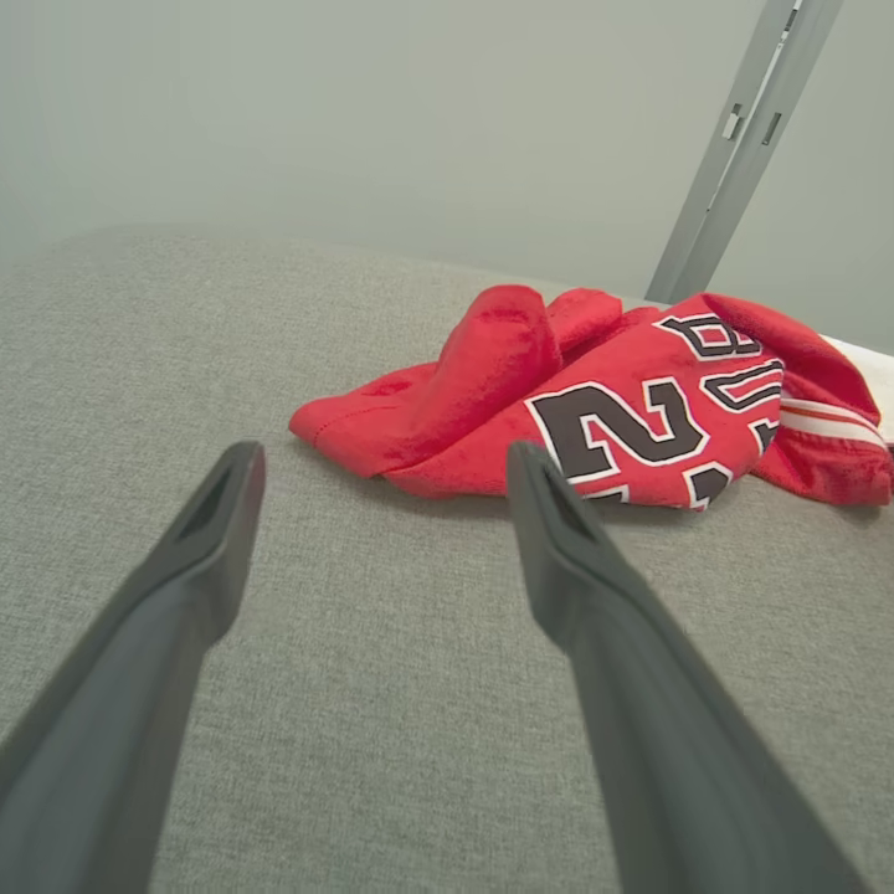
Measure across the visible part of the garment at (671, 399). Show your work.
Real size: about 26.1 cm
Endpoints: (362, 387), (876, 408)
Size in the image = sqrt((876 - 362)^2 + (408 - 387)^2) = 514 px
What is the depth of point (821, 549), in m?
0.268
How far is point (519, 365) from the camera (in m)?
0.263
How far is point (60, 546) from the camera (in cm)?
22.6
